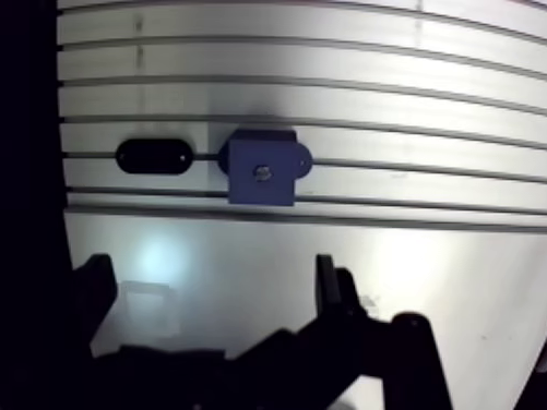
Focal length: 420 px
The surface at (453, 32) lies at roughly 18 inches from the camera.
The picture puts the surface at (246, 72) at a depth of 19 inches.
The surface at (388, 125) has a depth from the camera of 20 inches.
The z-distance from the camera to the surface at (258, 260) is 22 inches.
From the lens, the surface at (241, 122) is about 20 inches away.
